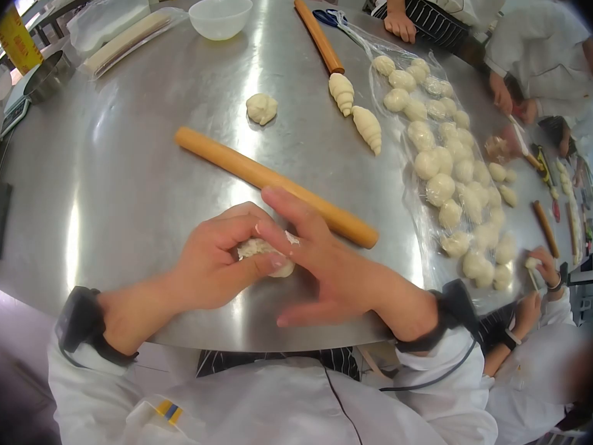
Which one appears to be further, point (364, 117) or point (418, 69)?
point (418, 69)

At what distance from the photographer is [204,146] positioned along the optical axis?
0.28m

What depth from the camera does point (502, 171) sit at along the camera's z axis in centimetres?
39.4

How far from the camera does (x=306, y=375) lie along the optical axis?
0.931 feet

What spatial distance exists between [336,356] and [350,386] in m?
0.18

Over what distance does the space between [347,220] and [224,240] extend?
154 millimetres

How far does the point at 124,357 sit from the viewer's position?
18.1 cm

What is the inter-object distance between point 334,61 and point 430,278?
40.7cm

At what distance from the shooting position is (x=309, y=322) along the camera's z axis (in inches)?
8.39

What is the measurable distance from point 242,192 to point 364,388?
0.30 metres

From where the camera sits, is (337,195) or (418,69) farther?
(418,69)

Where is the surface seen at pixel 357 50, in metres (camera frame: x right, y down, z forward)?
(0.133, -0.370, 0.396)

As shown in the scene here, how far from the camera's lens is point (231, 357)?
0.41 meters

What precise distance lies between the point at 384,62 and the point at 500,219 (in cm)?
39.4

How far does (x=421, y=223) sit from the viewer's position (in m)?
0.33

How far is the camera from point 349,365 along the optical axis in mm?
438

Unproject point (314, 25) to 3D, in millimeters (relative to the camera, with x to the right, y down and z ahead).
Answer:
(39, -414, 367)

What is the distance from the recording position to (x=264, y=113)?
0.991 ft

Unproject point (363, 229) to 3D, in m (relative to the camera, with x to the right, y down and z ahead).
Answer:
(0.083, 0.008, 0.283)

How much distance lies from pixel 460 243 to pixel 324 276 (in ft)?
0.88
